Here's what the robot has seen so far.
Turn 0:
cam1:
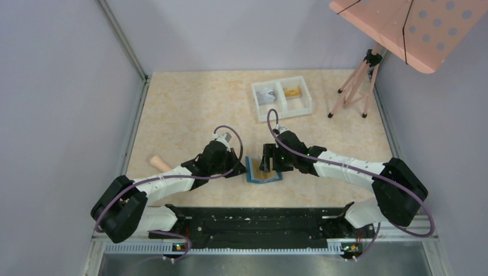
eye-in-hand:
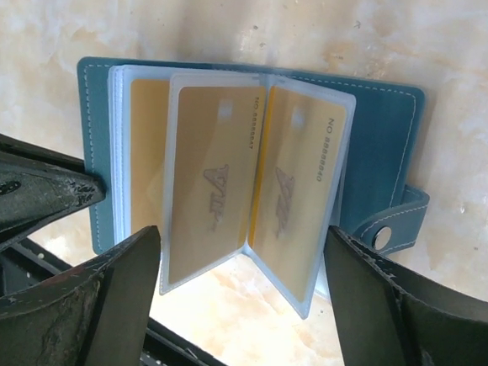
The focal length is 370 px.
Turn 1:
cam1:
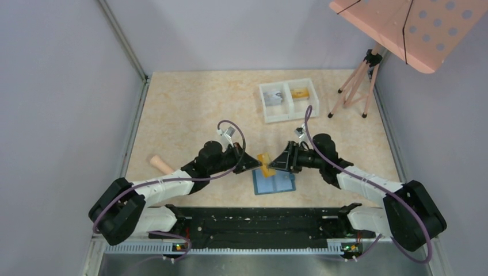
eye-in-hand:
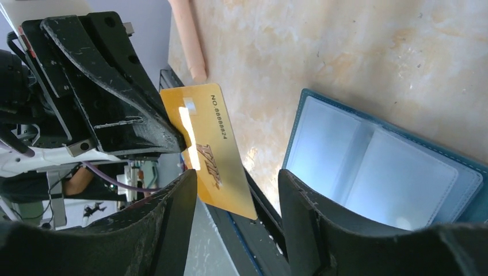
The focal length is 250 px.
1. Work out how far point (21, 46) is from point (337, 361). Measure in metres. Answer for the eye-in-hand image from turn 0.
0.287
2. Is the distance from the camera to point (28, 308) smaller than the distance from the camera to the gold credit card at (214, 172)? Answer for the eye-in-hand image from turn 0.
yes
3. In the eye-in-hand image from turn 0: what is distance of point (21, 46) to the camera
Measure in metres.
0.249
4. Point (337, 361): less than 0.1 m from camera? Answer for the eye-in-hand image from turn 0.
no
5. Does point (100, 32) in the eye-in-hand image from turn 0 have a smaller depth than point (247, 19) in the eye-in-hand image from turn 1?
yes
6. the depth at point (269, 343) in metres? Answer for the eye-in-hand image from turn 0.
0.226
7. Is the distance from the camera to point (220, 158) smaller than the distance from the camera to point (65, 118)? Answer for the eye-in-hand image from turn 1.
yes
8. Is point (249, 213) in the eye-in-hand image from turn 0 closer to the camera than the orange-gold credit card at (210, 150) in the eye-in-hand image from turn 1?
no
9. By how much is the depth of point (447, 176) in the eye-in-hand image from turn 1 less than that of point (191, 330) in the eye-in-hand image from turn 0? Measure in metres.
0.121
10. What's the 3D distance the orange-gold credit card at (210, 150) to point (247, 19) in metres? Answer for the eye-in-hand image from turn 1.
0.238
